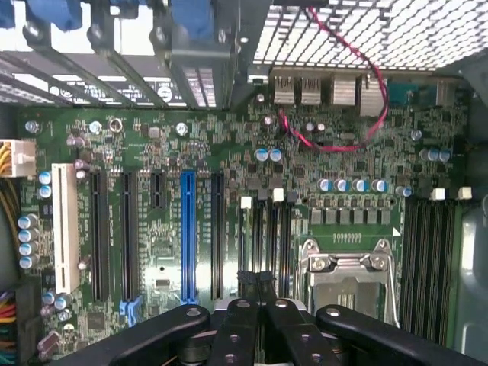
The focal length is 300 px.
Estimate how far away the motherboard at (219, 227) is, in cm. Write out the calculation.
True span ≈ 27.0 cm
Edges: (25, 233), (405, 222)
Apparent span = √((405 − 25)² + (233 − 222)²) = 380 px
Distance = focal length × true span / apparent span = 300 × 27.0 / 380 = 21.3 cm
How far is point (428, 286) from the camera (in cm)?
22.8
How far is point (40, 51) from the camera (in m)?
0.10
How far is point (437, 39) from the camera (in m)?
0.14
